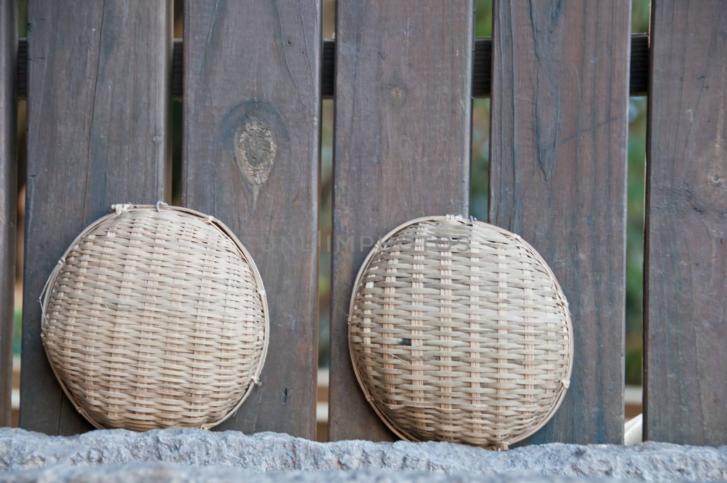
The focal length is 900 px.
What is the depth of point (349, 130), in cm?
92.3
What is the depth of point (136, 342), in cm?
84.4
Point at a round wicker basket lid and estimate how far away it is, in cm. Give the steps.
Position in the image: (460, 333)
Opposite edges: (390, 233), (529, 433)
Size in pixels = sqrt((529 - 390)**2 + (433 - 233)**2) = 244 px
Actual size ~ 23.4 cm
Depth = focal length * actual size / size in pixels = 900 * 23.4 / 244 = 86.3 cm
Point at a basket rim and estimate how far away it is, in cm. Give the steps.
Position in the image: (500, 230)
Opposite edges: (373, 247), (552, 415)
Size in pixels = sqrt((552 - 373)**2 + (415 - 247)**2) = 245 px
Actual size ~ 24.6 cm
Depth = focal length * actual size / size in pixels = 900 * 24.6 / 245 = 90.4 cm
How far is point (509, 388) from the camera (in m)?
0.850
